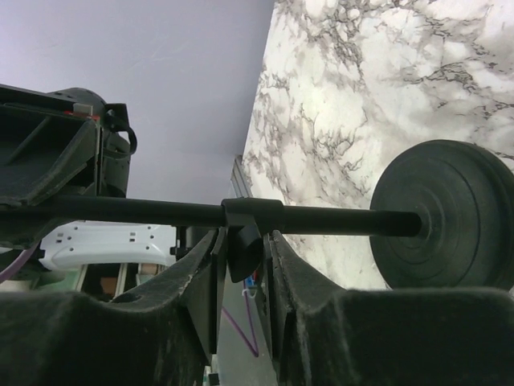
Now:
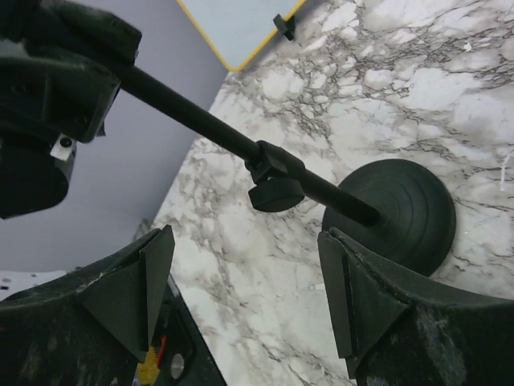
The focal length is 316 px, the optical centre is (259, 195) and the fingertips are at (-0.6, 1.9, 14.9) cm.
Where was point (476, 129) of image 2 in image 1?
[508, 45]
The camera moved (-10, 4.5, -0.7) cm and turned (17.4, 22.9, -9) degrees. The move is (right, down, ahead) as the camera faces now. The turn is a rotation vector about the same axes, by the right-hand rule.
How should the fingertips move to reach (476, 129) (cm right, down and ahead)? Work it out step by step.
Same point in image 1: (508, 45)
Lens distortion: small
Without the rotation = (508, 45) rotated by (-17.4, -22.9, 9) degrees = (345, 189)
Parallax in x = 345 - 476 = -131 px
Pixels from centre = 345 - 259 = 86 px
Depth = (focal length × move right - pixels from centre × move ahead) / parallax = (316 × (-10) - 86 × (-0.7)) / (-131) = (-3160 - (-60.2)) / (-131) = -3099.8 / (-131) = 23.7 cm
Right of the camera ≈ 16.5 cm
Down from the camera ≈ -5.0 cm
From the fingertips = (right, down, depth) - fingertips = (16.5, -5.0, 23.7) - (-0.6, 1.9, 14.9) = (17.1, -6.9, 8.8) cm
Between the fingers? no
